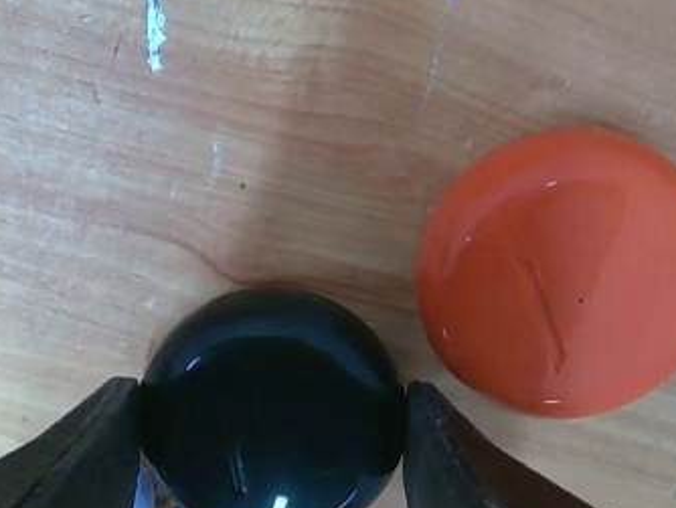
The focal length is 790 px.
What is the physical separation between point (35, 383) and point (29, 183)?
42mm

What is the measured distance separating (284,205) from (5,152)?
0.052 meters

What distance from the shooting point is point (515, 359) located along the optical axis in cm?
13.1

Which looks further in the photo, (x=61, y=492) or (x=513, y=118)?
(x=513, y=118)

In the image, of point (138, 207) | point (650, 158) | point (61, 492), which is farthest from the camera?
point (138, 207)

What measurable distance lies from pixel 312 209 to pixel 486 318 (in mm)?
38

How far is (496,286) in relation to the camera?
5.03 inches

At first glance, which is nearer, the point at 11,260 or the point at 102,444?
the point at 102,444

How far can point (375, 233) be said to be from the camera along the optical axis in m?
0.145

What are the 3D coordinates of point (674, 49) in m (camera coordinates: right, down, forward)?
(0.056, -0.034, 0.135)

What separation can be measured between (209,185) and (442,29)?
4.9cm

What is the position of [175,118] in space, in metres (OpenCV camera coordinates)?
(-0.029, -0.024, 0.140)

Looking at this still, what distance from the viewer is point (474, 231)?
0.127 meters

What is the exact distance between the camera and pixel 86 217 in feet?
0.479

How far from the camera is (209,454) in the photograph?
13.5 centimetres

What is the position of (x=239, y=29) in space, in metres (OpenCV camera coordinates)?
(-0.017, -0.038, 0.135)

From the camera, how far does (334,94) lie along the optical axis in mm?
138

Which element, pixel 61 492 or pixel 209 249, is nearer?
pixel 61 492

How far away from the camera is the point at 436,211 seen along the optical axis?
5.27 inches

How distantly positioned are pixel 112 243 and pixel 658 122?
10.0 centimetres

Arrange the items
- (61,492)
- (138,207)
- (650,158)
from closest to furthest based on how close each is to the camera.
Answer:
1. (61,492)
2. (650,158)
3. (138,207)

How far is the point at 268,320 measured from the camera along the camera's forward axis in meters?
0.133

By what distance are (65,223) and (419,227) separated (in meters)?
0.066
